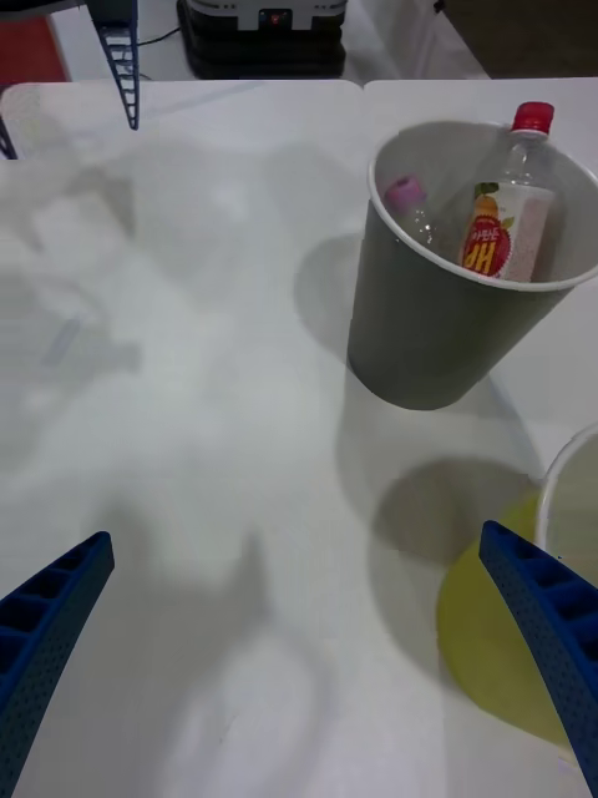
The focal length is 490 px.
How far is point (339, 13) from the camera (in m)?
2.01
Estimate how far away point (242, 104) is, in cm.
80.1
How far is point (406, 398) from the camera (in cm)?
52.6
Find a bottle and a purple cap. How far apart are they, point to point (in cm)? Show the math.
Bottle: at (507, 222), depth ≈ 41.6 cm
Purple cap: at (401, 195), depth ≈ 44.5 cm
Gap in the image plane ≈ 9.2 cm
Depth gap = 44.5 − 41.6 = 2.9 cm
Straight-line distance = √(gap in the image plane² + depth gap²) = √(9.2² + 2.9²) = 9.6 cm
